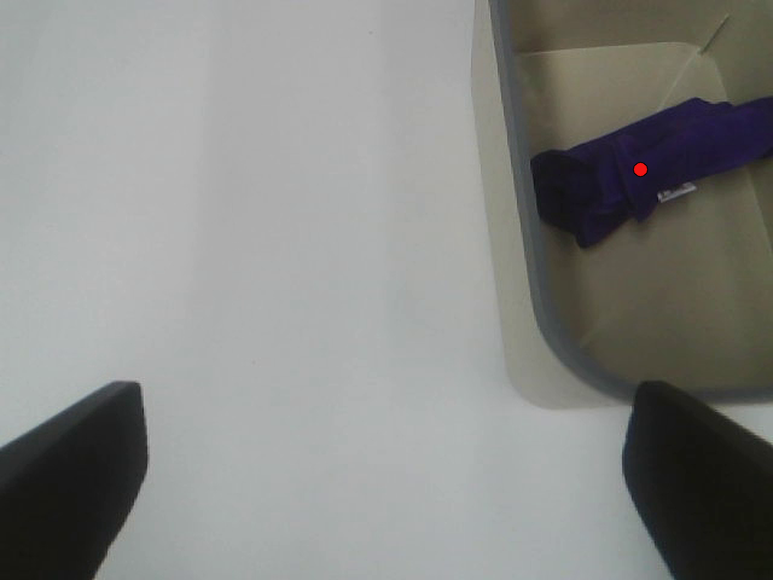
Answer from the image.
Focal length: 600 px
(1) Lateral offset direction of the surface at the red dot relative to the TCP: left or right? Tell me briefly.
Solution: Confirmed: right.
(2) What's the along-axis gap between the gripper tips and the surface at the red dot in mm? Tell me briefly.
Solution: Around 302 mm to go.
